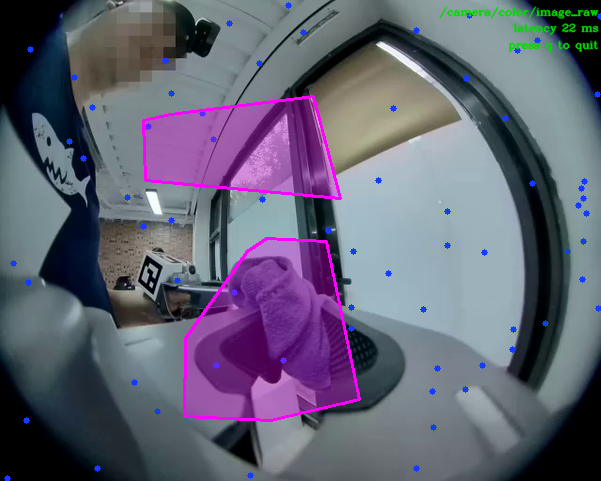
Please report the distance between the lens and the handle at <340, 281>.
0.526 meters
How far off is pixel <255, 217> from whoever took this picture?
1.234 meters
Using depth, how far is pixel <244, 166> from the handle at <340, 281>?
1.669 meters
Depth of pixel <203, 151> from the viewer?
1.538 meters
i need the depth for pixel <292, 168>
0.750 meters
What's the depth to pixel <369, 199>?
0.512 meters
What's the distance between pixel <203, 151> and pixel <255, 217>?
1.379 meters
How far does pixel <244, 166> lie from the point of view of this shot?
1.557 meters
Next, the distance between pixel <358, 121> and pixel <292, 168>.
0.412 meters
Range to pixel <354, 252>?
0.554 meters
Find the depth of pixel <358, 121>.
0.510 meters
